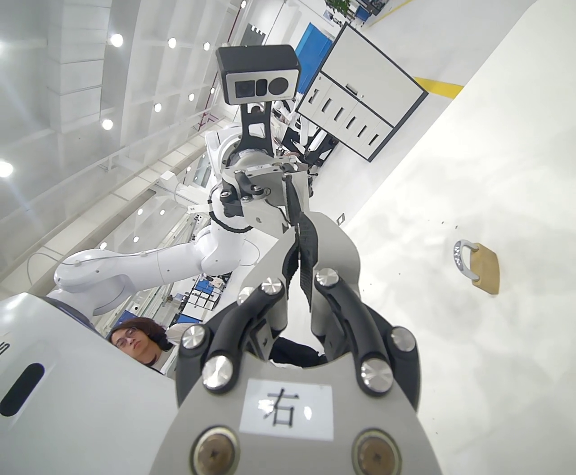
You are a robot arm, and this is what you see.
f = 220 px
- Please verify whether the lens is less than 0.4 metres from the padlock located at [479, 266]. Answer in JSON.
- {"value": true}
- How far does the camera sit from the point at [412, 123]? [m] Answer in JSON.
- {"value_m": 1.84}
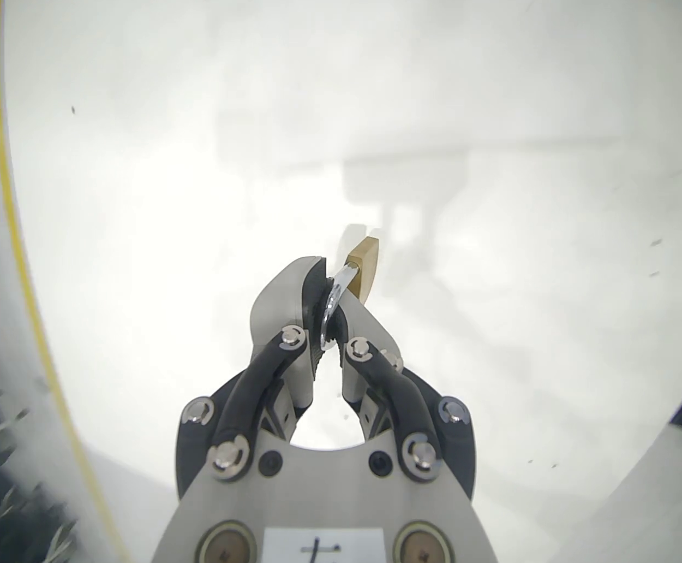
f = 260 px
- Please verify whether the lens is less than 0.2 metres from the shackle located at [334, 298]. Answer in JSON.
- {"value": true}
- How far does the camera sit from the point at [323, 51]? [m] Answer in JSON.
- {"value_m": 0.14}
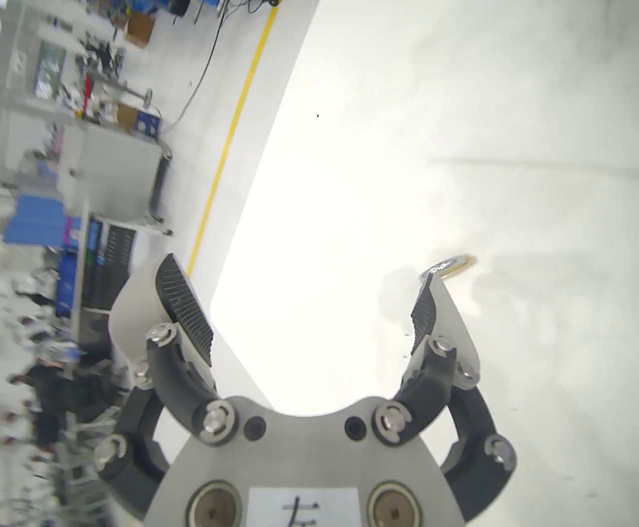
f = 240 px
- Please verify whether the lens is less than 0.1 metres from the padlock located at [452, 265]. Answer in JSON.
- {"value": false}
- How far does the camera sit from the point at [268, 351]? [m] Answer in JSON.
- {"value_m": 0.38}
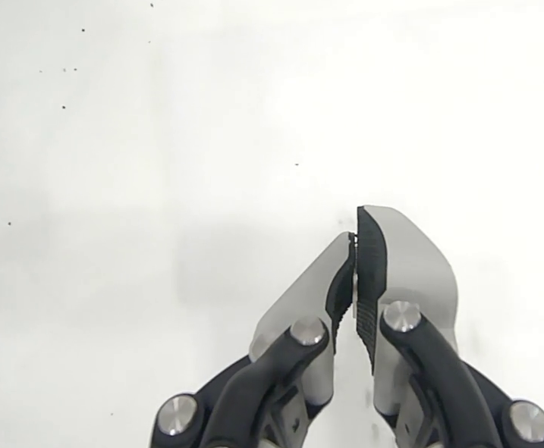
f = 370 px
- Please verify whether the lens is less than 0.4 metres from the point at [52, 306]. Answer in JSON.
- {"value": true}
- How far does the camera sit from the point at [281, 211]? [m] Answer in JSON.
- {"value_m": 0.17}
